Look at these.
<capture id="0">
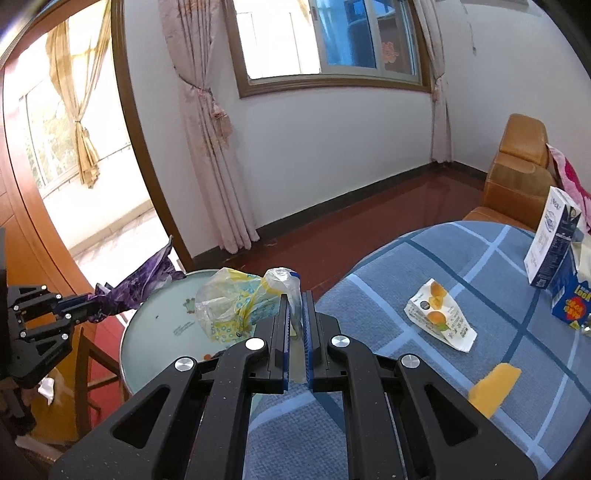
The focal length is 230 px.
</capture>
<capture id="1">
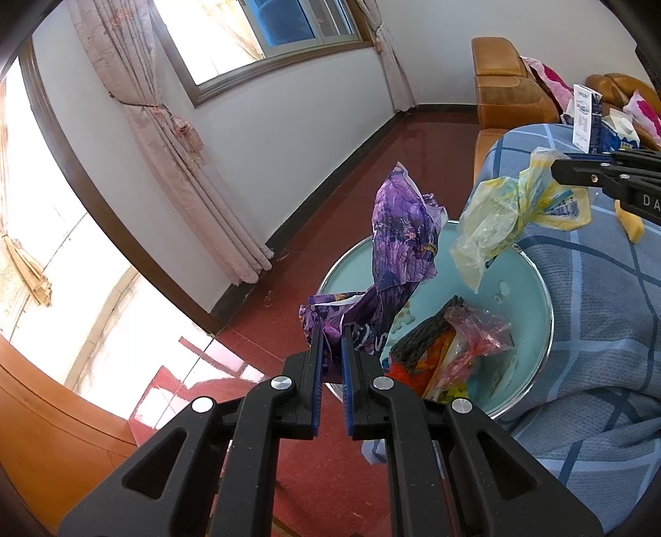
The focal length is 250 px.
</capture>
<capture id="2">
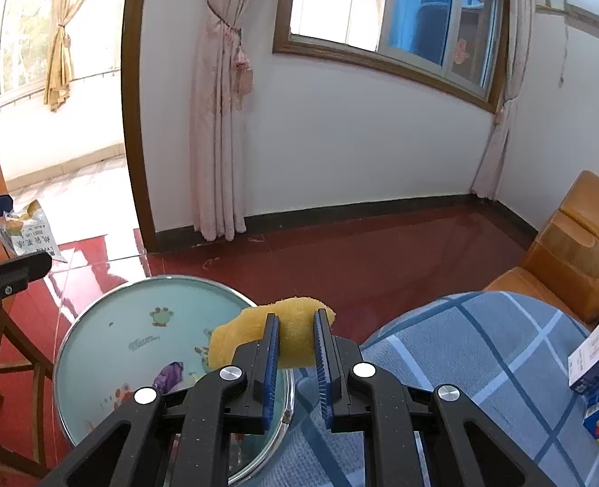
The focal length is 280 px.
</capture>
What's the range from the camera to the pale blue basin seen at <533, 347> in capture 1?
16.2cm
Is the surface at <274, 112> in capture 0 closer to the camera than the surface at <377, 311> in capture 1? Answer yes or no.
No
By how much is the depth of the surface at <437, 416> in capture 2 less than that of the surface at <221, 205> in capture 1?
81.3cm
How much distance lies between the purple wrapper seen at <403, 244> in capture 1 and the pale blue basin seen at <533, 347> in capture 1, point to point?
15.9cm
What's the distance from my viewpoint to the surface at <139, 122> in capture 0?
76.2cm
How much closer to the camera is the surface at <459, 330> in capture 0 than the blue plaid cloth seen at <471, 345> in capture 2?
6.4cm
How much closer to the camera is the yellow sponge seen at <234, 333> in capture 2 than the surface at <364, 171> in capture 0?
147.5cm
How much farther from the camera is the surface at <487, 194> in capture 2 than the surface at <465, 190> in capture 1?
77.1cm
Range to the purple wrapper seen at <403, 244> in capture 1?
14.0cm
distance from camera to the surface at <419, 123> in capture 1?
209.1cm
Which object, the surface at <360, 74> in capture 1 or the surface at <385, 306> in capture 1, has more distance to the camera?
The surface at <360, 74> in capture 1
